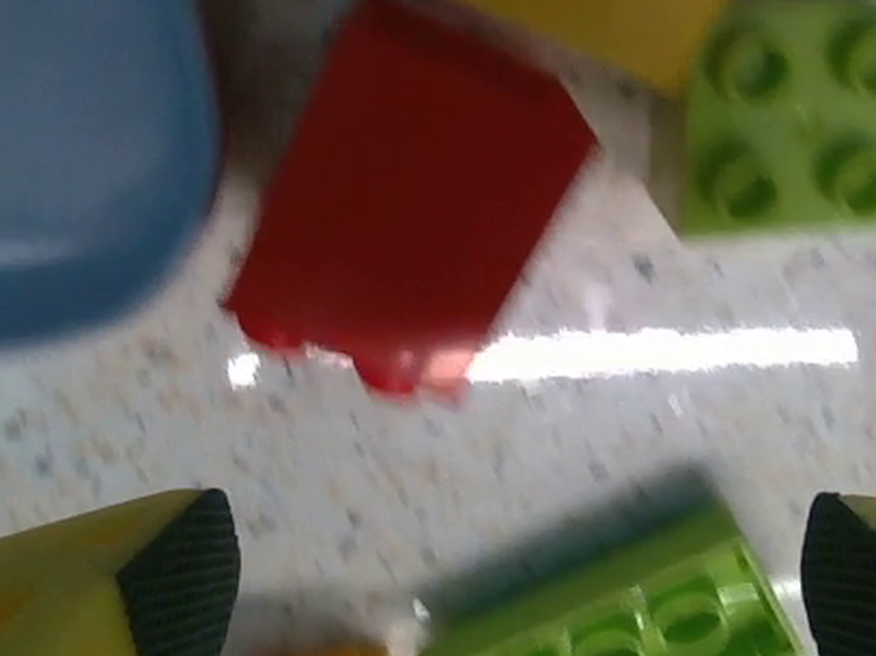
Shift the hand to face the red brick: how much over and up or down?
0.5 inches left, 1.3 inches up.
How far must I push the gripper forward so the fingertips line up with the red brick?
0.7 inches.
